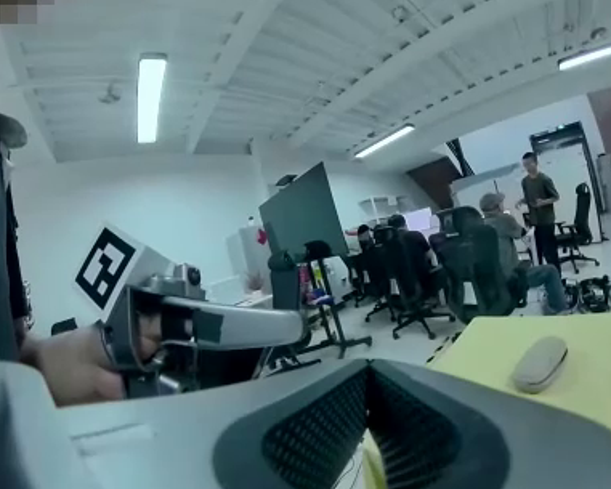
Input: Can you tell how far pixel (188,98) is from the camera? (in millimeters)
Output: 2345 mm.
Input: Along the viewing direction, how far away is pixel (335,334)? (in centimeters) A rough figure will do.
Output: 274 cm.
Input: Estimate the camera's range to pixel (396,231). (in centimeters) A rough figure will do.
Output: 207 cm.
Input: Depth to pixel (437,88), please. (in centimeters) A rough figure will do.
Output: 271 cm.
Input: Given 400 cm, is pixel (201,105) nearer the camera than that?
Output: Yes.
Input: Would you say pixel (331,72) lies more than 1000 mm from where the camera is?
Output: Yes.
